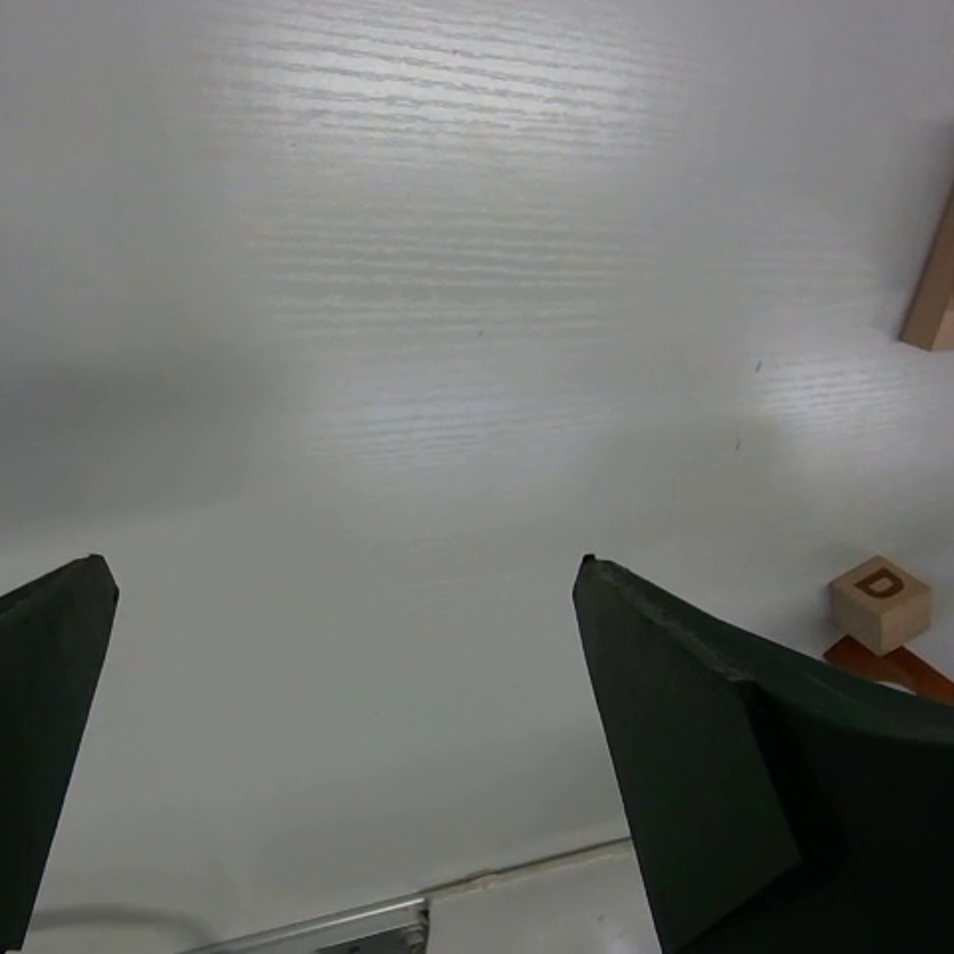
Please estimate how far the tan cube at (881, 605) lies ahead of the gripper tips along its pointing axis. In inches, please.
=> 4.1
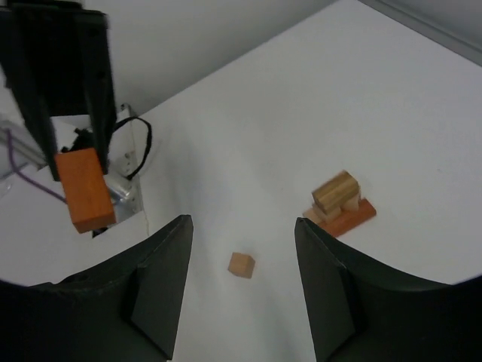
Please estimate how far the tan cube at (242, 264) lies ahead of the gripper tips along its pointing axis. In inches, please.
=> 4.9
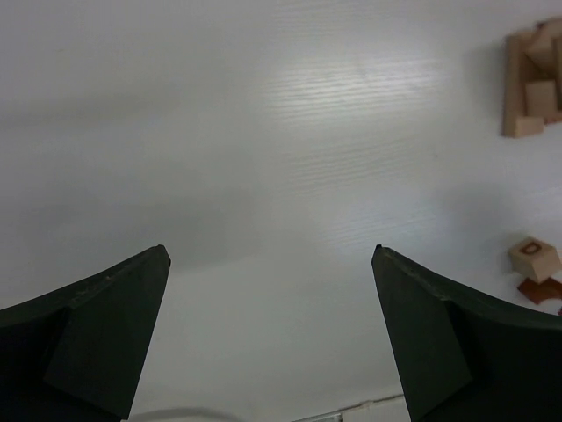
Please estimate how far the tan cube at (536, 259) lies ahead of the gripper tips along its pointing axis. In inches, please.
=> 3.8
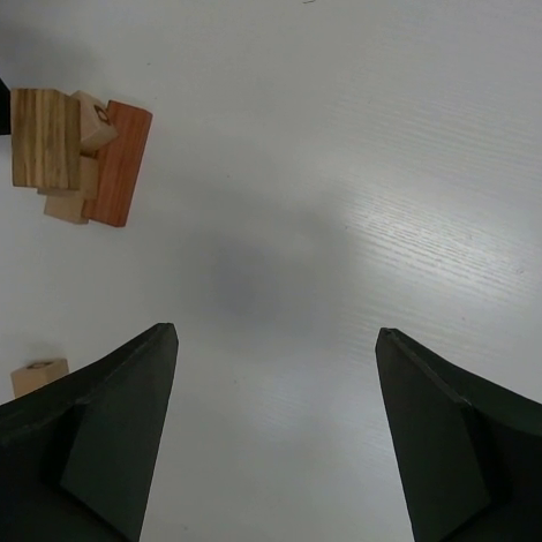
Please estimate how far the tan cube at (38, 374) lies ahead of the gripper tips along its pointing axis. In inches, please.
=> 3.4
